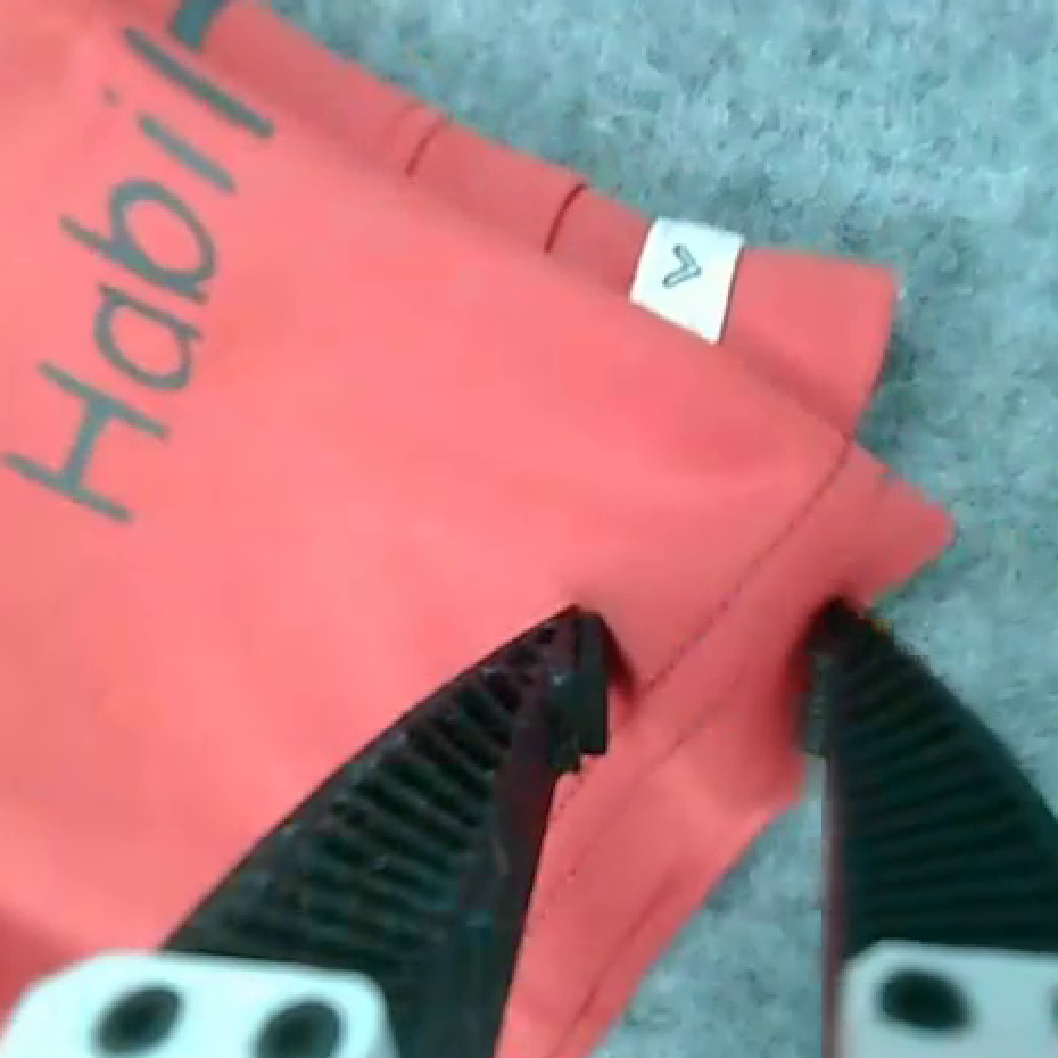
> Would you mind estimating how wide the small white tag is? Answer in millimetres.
12 millimeters
